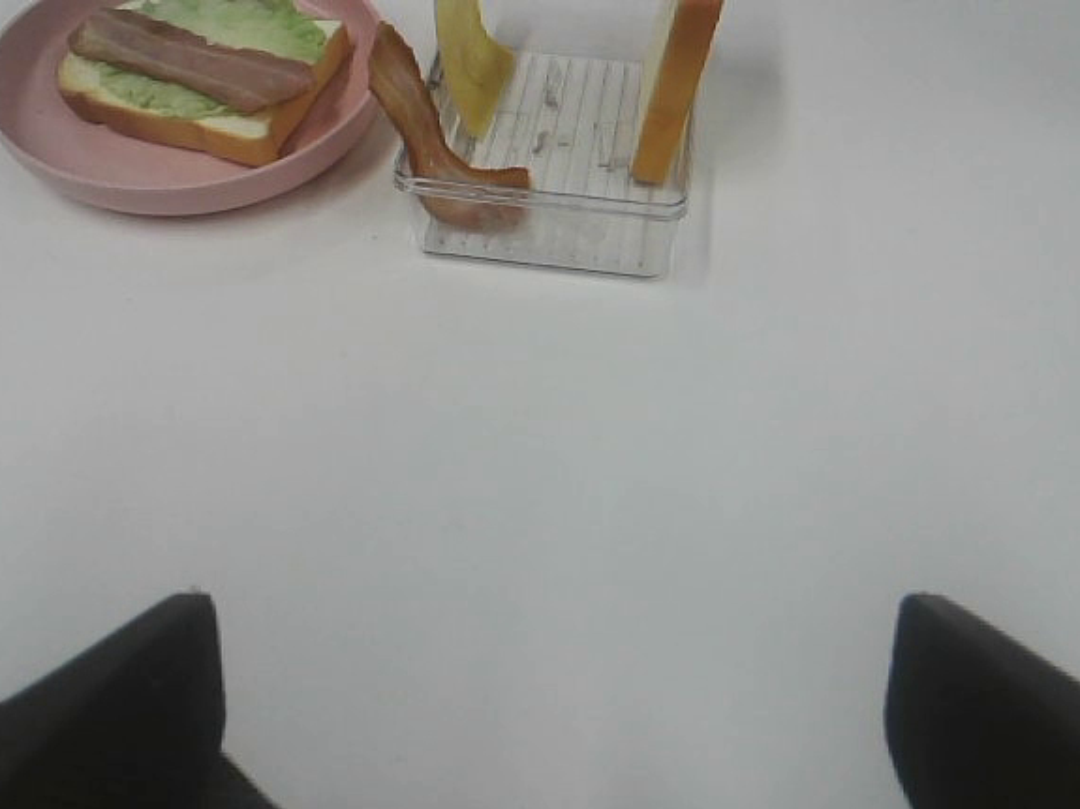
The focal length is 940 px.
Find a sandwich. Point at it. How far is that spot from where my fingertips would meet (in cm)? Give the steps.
Where the fingertips would meet: pixel (559, 661), depth ~ 12.0 cm
Sandwich: pixel (203, 79), depth ~ 46.8 cm
Ahead = object depth - fingertip depth = 46.8 - 12.0 = 34.8 cm
Right of the fingertips ~ -17.5 cm
Down from the fingertips ~ -19.8 cm
Distance = sqrt(ahead**2 + right**2 + down**2) = sqrt(34.8**2 + (-17.5)**2 + (-19.8)**2) = 43.7 cm
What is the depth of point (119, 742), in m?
0.094
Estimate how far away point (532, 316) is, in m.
0.426
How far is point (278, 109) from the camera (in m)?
0.469
